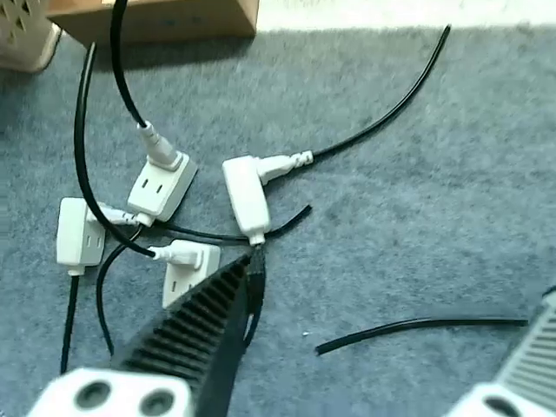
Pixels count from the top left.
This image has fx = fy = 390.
[request] Does the spot at (215, 73) lie farther from the camera than the spot at (284, 363)? True or false?
[reply] True
[request] Check whether the spot at (313, 384) lies at a greater depth than the spot at (196, 220). True or false?
[reply] False
[request] Which one's nearer, the spot at (490, 75) or the spot at (102, 132)?
[reply] The spot at (490, 75)
